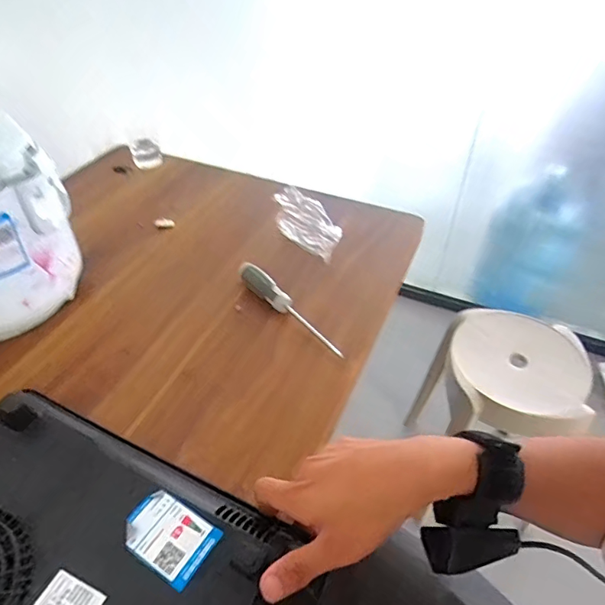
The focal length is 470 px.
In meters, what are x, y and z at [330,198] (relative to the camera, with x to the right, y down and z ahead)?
(0.045, -0.167, 0.761)

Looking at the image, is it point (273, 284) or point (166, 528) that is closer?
point (166, 528)

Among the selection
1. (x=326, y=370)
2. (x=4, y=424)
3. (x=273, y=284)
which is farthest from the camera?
(x=273, y=284)

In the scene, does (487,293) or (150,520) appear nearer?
(150,520)

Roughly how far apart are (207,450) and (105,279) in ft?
0.980

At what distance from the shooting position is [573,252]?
1.312 metres

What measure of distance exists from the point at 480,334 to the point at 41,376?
0.758 m

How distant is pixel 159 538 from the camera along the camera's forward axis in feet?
1.112

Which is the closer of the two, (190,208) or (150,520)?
(150,520)

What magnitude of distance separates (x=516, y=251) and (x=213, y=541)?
1282 mm

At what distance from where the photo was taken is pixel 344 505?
314mm

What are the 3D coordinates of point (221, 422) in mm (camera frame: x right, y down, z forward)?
(-82, 122, 481)

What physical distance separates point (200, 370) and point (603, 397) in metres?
1.244

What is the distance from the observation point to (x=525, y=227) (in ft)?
4.395

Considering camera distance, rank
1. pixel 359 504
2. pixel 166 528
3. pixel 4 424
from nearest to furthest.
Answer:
1. pixel 359 504
2. pixel 166 528
3. pixel 4 424

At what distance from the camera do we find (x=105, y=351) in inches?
21.77

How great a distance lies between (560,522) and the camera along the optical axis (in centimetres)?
35.5

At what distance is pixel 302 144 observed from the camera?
170.0cm

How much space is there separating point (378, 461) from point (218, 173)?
2.133 feet

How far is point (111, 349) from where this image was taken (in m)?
0.555

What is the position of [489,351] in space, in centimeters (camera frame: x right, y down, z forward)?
(35.7, 9.4, 90.1)

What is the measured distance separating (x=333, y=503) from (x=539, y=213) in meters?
1.241

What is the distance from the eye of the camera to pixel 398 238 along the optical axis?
0.748m
